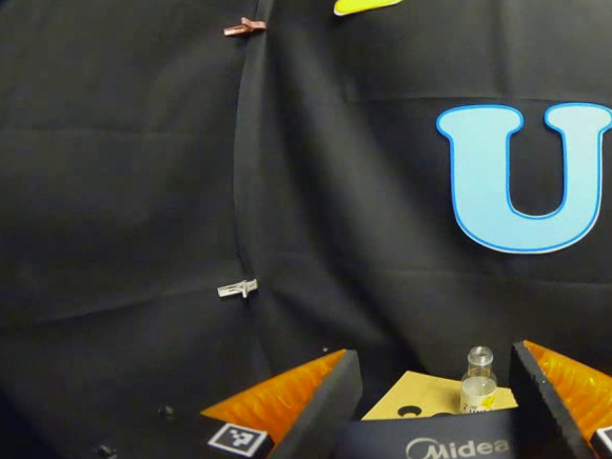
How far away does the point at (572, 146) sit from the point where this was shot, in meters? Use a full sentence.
Seen from the camera, the point at (572, 146) lies at a depth of 0.400 meters.
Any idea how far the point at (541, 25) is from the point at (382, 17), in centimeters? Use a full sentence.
The direct distance between the point at (541, 25) and the point at (382, 17) works out to 33.9 centimeters.
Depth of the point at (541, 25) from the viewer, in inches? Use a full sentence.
The camera is separated from the point at (541, 25) by 15.3 inches.
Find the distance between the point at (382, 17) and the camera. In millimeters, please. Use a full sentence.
The camera is separated from the point at (382, 17) by 583 millimeters.
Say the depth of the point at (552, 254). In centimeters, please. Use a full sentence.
Along the camera's viewing axis, the point at (552, 254) is 44.6 centimeters out.
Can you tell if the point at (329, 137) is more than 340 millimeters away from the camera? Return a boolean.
true
